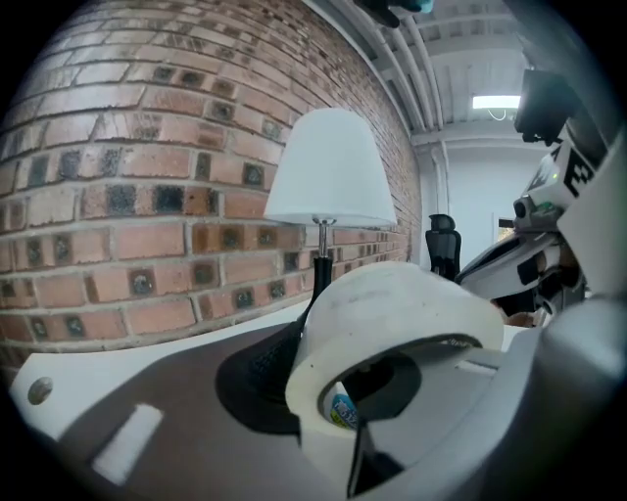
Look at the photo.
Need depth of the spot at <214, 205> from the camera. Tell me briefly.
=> About 21.0 cm.
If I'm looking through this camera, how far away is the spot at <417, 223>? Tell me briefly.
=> Maybe 185.9 cm.
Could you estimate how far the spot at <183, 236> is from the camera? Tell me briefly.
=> Approximately 18.1 cm.
